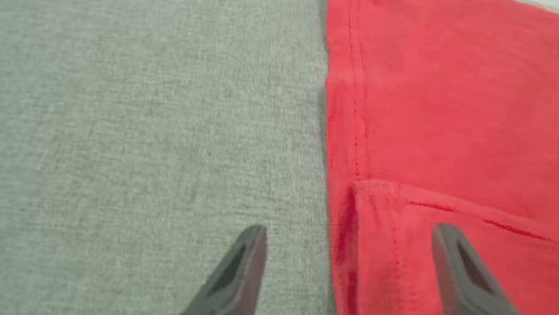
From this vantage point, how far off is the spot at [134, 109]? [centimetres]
roughly 17.8 cm
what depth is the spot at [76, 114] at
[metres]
roughly 0.173 m
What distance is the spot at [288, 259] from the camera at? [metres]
roughly 0.144 m
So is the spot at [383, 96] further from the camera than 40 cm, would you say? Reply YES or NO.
NO
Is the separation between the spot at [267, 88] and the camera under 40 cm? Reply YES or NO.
YES
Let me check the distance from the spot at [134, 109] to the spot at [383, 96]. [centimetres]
roughly 11.1 cm
